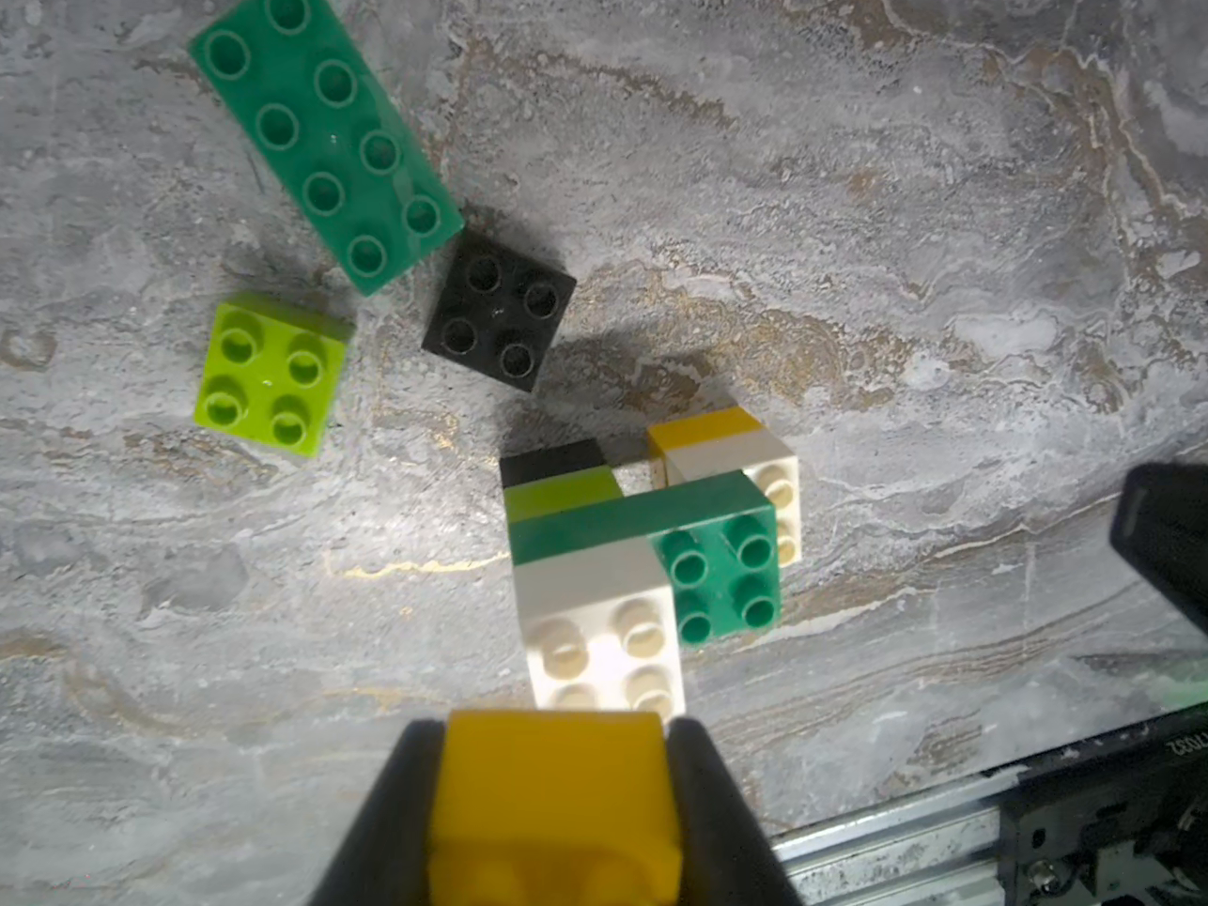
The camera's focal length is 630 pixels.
Centring the lime square brick at 273,368 horizontally in the photo means moving it to the right.
Horizontal move in the image needed to bring the black square brick at 505,298 to the lime square brick at 273,368: left.
To place the black square brick at 505,298 at the long green brick at 286,70, the robot would have to move it horizontally to the left in the image.
Considering only the image's vertical axis, the way the long green brick at 286,70 lies from the black square brick at 505,298 is up.
In image terms, the vertical direction the long green brick at 286,70 must move to reach the lime square brick at 273,368 is down.
